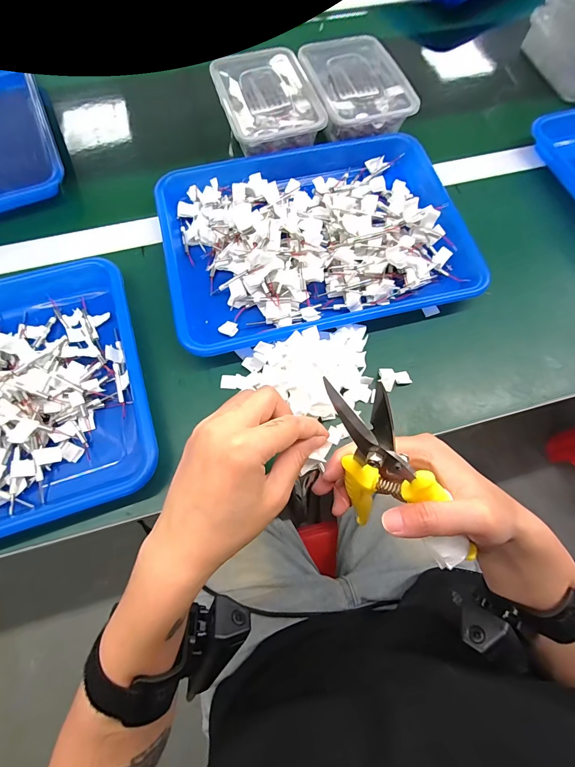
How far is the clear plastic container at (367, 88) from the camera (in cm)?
45.0
